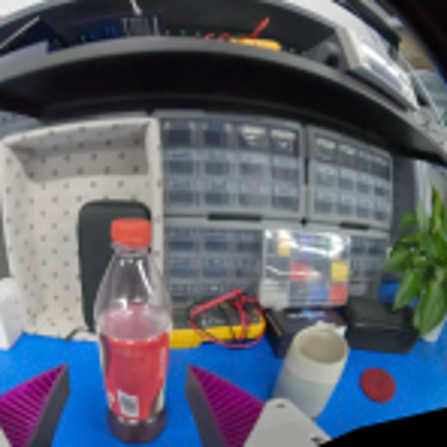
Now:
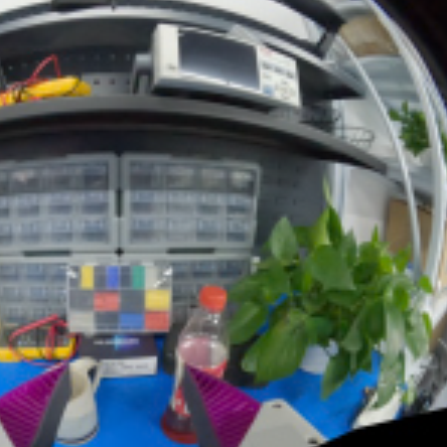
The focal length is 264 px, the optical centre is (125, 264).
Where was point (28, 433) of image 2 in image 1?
on the gripper
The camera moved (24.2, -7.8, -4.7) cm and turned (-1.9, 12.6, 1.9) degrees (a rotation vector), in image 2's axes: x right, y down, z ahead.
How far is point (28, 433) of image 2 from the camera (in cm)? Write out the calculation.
Same point in image 1: it moves with the camera, so can't triangulate
Depth ≈ 7.8 cm
